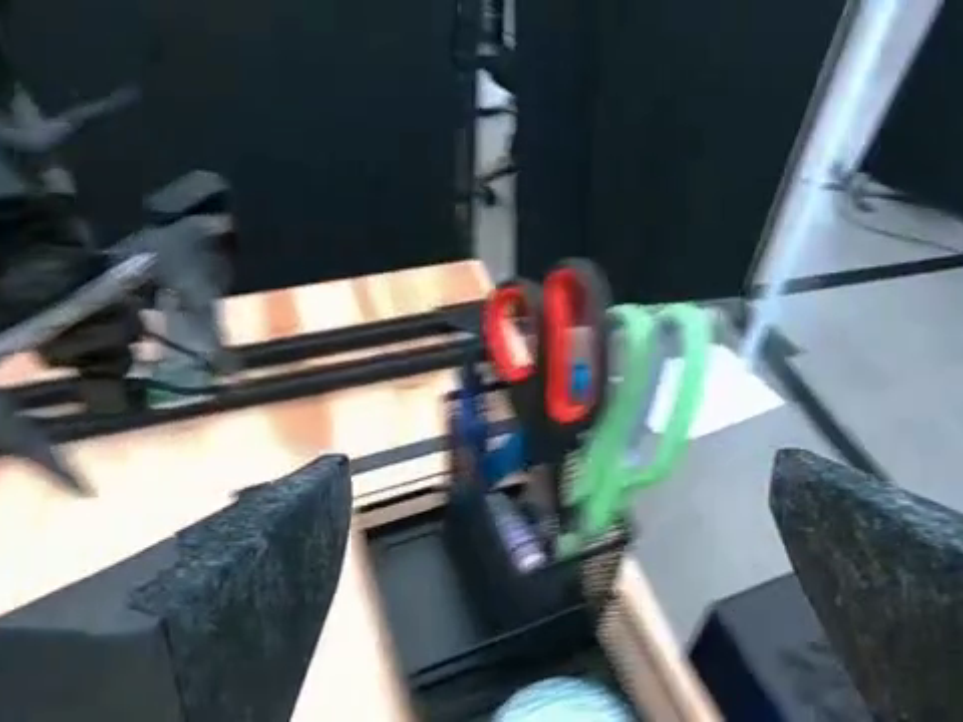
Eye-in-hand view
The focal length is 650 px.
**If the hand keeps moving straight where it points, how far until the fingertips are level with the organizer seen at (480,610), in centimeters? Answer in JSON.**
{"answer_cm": 30.2}

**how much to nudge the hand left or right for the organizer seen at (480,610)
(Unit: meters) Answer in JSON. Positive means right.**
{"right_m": -0.025}

